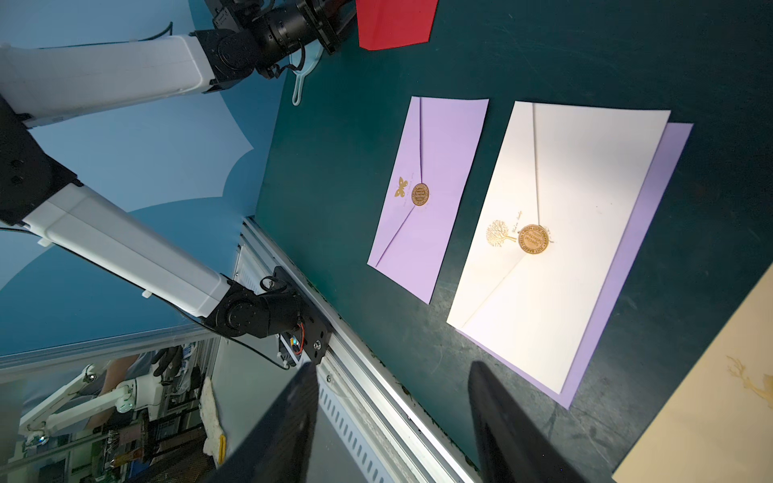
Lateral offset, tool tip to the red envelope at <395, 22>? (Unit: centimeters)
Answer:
right: 0.9 centimeters
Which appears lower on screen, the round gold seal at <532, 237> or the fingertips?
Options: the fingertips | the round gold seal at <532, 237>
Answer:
the fingertips
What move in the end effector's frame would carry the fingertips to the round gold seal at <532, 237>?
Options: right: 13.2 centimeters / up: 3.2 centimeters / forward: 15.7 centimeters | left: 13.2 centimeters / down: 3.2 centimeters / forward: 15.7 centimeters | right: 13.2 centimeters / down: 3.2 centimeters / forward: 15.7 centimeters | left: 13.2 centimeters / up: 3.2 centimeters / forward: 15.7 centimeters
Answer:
right: 13.2 centimeters / down: 3.2 centimeters / forward: 15.7 centimeters
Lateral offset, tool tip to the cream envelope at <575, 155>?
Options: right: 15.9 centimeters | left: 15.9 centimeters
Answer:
right: 15.9 centimeters
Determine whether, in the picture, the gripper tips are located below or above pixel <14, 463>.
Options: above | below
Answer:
above
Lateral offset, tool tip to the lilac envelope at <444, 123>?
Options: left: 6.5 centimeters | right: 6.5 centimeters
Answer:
right: 6.5 centimeters
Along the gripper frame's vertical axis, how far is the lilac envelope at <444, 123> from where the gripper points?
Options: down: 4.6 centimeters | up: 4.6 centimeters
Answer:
up: 4.6 centimeters
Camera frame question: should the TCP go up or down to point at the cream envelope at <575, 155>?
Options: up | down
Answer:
up
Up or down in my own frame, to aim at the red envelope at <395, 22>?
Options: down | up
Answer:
up
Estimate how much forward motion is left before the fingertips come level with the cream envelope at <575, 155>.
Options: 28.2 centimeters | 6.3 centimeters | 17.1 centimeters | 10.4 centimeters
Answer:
17.1 centimeters
